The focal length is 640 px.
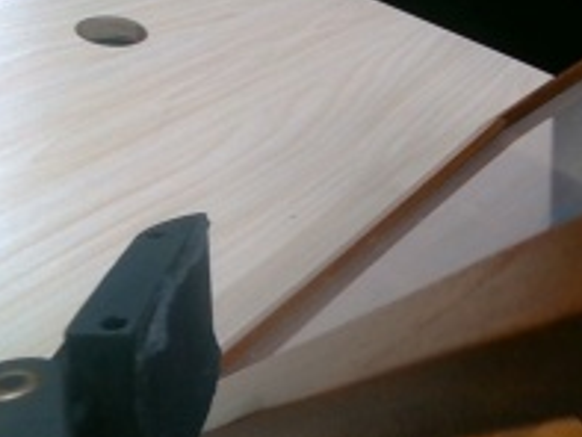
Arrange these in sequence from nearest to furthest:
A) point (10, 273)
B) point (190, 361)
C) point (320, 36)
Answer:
point (190, 361)
point (10, 273)
point (320, 36)

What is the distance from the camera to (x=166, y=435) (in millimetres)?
81

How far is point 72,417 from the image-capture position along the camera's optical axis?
0.065 m

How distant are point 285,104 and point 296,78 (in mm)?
39

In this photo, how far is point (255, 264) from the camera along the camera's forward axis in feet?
1.001

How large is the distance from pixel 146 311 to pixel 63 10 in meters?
0.459

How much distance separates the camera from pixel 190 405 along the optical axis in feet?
0.291

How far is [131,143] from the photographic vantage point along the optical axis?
36.4 centimetres

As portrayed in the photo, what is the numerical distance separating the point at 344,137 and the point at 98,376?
0.344m

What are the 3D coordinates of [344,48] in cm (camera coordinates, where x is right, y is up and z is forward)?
(4.3, 13.6, 51.2)

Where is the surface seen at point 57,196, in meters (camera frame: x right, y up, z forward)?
(-0.114, 0.011, 0.319)

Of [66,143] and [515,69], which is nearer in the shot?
[66,143]

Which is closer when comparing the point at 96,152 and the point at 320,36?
the point at 96,152

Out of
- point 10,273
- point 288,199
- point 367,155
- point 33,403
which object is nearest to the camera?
point 33,403

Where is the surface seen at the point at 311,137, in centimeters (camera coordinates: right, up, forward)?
(1.3, 5.0, 40.0)

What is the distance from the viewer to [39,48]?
1.407 ft

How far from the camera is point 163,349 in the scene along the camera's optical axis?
0.080 metres

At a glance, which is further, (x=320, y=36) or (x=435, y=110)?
(x=320, y=36)

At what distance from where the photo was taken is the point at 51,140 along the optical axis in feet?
1.160

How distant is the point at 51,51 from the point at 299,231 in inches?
8.86

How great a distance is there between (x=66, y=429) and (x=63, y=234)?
0.825 ft

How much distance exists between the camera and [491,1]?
1.024 metres

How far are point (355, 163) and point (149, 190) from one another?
0.124 metres
